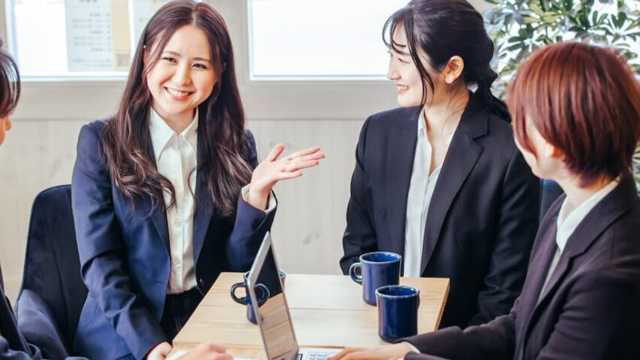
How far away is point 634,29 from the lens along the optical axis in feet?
11.0

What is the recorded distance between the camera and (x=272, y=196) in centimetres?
214

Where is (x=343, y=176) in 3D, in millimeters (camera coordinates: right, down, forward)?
(94, -15, 3567)

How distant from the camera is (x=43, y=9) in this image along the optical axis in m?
3.66

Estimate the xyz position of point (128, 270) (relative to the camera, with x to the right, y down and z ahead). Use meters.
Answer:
(-0.46, 0.22, 2.08)

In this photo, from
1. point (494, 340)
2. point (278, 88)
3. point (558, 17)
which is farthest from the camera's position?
point (278, 88)

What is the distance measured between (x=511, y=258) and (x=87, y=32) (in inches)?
86.7

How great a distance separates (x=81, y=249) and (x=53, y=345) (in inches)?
9.2

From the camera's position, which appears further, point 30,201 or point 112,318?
point 30,201

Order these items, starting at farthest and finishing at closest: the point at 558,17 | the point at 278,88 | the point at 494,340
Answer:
the point at 278,88
the point at 558,17
the point at 494,340

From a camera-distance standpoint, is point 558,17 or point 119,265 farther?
point 558,17

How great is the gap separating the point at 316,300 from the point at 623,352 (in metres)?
0.77

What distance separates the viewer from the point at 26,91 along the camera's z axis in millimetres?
3626

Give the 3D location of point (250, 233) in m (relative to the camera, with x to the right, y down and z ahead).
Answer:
(-0.16, 0.13, 2.05)

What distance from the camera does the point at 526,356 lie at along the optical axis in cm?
142

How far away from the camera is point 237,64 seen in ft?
11.6

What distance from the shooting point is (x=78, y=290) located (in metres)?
2.15

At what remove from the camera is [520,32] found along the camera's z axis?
117 inches

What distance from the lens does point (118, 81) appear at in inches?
140

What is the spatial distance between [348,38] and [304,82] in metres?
0.26

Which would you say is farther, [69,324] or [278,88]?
[278,88]

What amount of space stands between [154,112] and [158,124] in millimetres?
33

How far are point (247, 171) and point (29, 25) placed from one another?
75.9 inches
